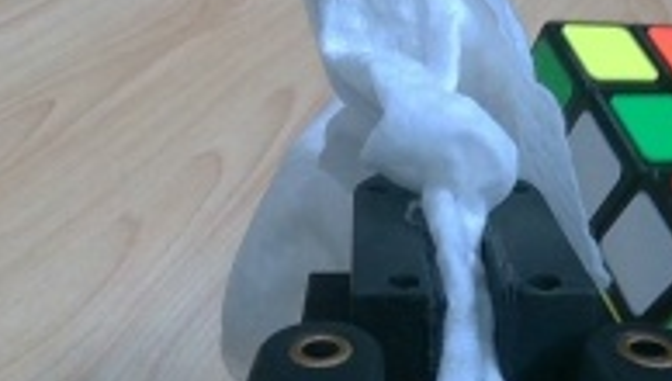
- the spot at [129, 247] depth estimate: 9.7 inches
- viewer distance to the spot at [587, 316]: 3.0 inches
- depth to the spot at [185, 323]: 9.1 inches
